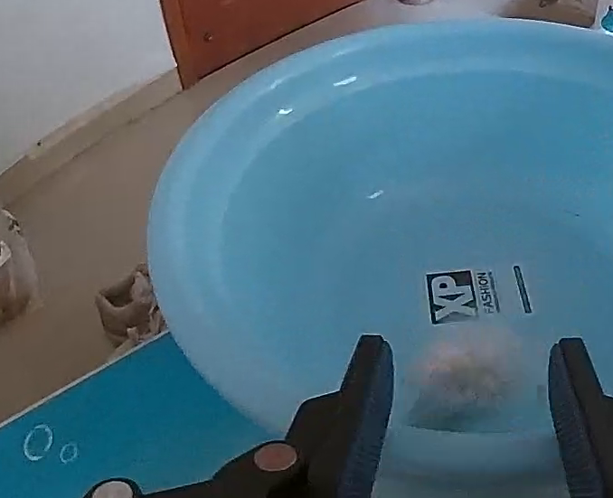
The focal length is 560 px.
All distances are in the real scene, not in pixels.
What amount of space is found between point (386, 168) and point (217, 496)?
23.4cm

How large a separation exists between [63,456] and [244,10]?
1642mm

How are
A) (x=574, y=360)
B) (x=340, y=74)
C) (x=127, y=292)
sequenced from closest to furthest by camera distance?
1. (x=574, y=360)
2. (x=340, y=74)
3. (x=127, y=292)

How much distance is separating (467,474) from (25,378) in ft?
3.597

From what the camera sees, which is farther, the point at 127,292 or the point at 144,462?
the point at 127,292

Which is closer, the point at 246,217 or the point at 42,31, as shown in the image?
the point at 246,217

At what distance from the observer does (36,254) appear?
4.080 feet

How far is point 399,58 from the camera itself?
282mm

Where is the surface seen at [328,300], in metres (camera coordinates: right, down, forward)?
(0.010, 0.023, 0.255)

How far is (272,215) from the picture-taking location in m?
0.252

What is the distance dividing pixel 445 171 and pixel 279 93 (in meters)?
0.100

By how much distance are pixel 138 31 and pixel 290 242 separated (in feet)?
4.733

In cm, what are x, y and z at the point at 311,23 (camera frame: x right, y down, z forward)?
(-1.2, -77.9, 184.5)

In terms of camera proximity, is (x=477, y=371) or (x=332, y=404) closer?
(x=332, y=404)

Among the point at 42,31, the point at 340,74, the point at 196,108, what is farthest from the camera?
the point at 196,108

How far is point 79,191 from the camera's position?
54.65 inches

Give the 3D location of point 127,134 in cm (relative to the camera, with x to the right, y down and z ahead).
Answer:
(-53.3, -31.3, 153.4)

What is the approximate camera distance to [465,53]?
0.280m

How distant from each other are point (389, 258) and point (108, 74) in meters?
1.438

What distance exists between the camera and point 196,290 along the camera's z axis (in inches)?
6.78

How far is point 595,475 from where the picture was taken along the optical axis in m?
0.071

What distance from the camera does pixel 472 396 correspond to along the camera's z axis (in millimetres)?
213

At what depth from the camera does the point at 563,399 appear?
0.095 m
